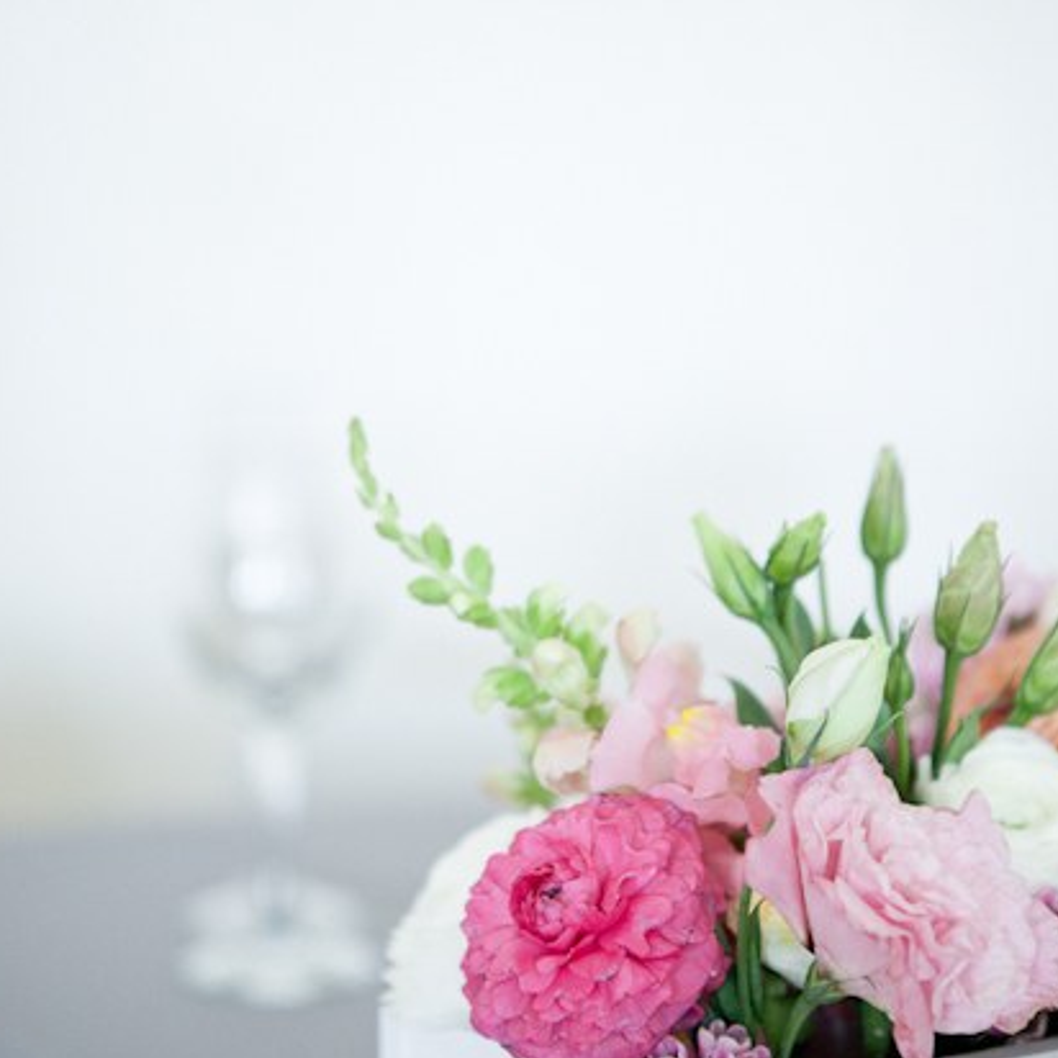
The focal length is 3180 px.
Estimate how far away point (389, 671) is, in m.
1.742
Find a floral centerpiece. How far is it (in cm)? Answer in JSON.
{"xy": [897, 810], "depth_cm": 68.7}
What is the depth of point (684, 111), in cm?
172.1
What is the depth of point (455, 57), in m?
1.672
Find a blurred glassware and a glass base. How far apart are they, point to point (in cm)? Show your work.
Blurred glassware: at (273, 686), depth ~ 125.5 cm
Glass base: at (276, 941), depth ~ 112.9 cm
Offset in the image plane ~ 8.6 cm
Depth offset = 125.5 - 112.9 = 12.6 cm
Straight-line distance = sqrt(offset in the image plane**2 + depth offset**2) = sqrt(8.6**2 + 12.6**2) = 15.3 cm
